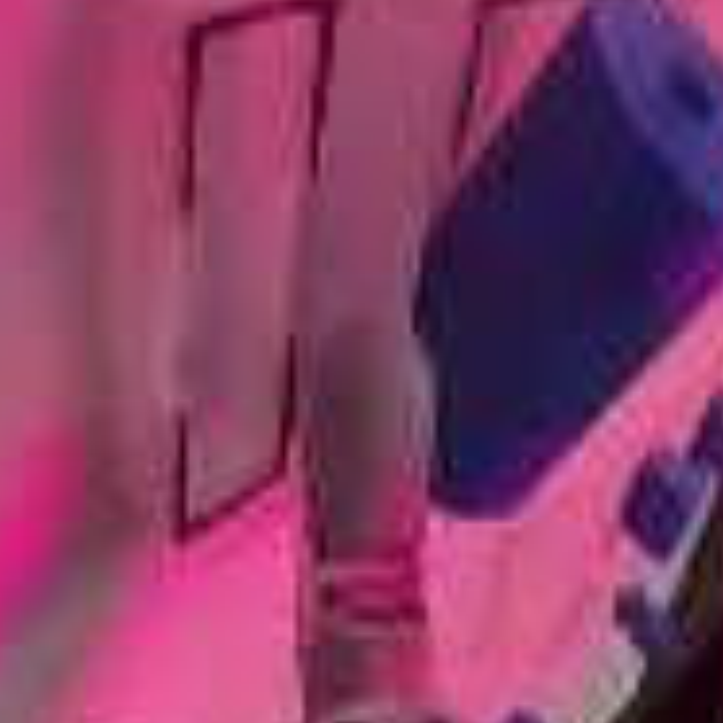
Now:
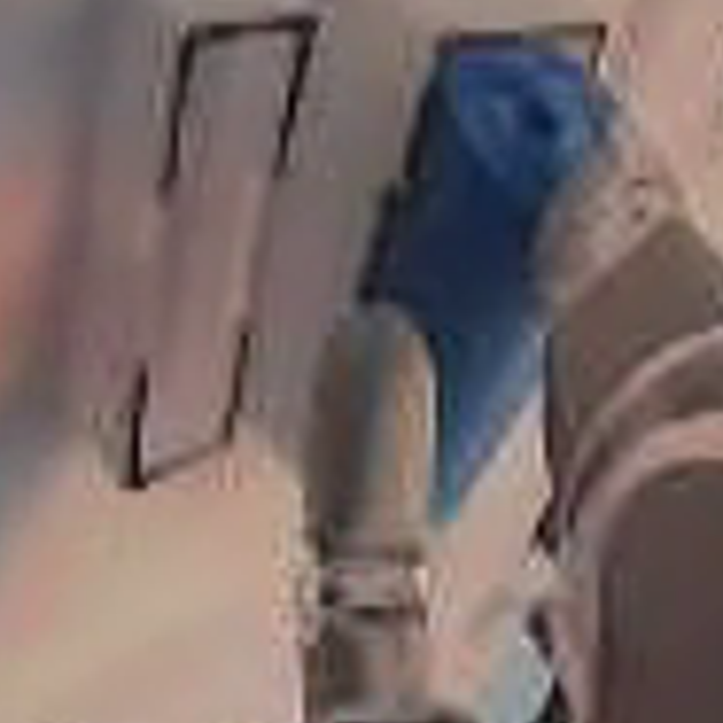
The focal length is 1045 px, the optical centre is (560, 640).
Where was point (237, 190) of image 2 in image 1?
[268, 193]
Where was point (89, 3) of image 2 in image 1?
[87, 12]
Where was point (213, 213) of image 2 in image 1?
[244, 222]
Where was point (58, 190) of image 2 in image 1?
[68, 219]
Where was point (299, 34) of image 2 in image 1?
[320, 12]
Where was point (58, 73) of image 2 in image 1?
[54, 90]
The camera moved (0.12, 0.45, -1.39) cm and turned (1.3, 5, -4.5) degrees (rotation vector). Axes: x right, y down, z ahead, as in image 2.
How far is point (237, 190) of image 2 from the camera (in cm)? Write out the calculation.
Match in image 1: (268, 193)
Lens distortion: too large to triangulate
Estimated depth ≈ 11.8 cm
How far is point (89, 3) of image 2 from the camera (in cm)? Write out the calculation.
Match in image 1: (87, 12)
Lens distortion: too large to triangulate
Estimated depth ≈ 9.9 cm
